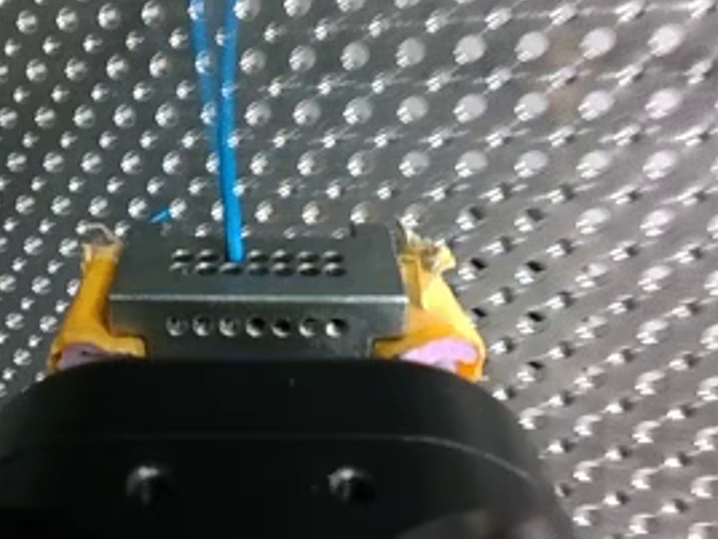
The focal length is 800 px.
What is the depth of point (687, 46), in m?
0.251
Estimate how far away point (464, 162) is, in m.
0.288
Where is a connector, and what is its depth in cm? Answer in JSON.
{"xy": [253, 269], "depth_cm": 12.0}
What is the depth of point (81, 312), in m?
0.119
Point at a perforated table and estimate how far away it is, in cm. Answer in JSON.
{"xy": [598, 97], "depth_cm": 26.5}
